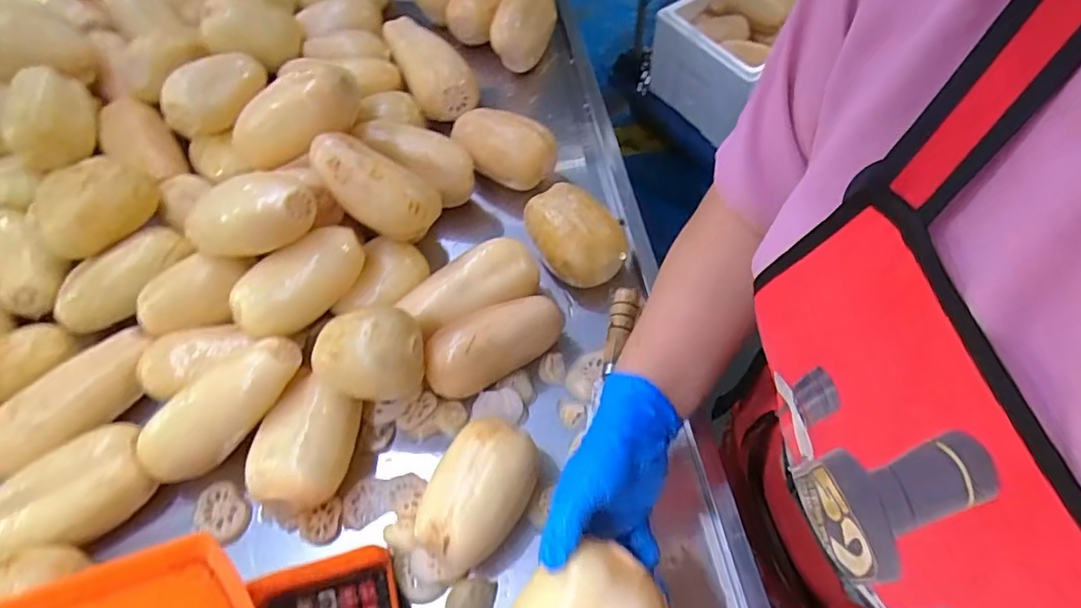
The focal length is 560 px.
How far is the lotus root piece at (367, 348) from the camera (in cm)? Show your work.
Opposite edges: (310, 355), (424, 355)
Real size ≈ 10.2 cm
Size in pixels = 424 − 310 = 114 px
Distance from the camera = focal length × real size / size in pixels = 560 × 10.2 / 114 = 50.1 cm
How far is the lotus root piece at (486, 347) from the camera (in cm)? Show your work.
Opposite edges: (426, 379), (557, 304)
Real size ≈ 14.7 cm
Size in pixels = √((557 − 426)² + (379 − 304)²) = 151 px
Distance from the camera = focal length × real size / size in pixels = 560 × 14.7 / 151 = 54.5 cm
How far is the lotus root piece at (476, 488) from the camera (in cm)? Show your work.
Opposite edges: (527, 433), (436, 570)
Real size ≈ 14.0 cm
Size in pixels = √((527 − 436)² + (570 − 433)²) = 164 px
Distance from the camera = focal length × real size / size in pixels = 560 × 14.0 / 164 = 47.8 cm
